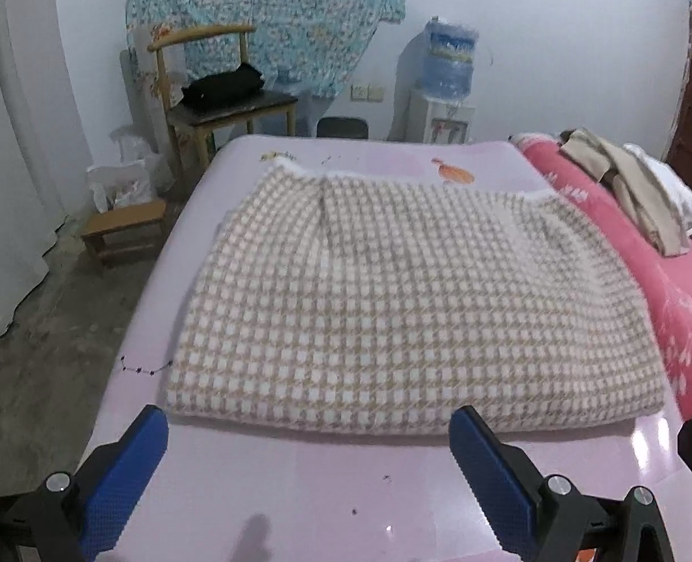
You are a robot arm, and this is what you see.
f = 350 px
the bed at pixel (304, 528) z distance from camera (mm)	167
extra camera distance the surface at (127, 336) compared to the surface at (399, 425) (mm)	62
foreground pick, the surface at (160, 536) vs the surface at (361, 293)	surface at (160, 536)
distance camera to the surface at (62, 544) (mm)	35
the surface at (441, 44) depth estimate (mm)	1270
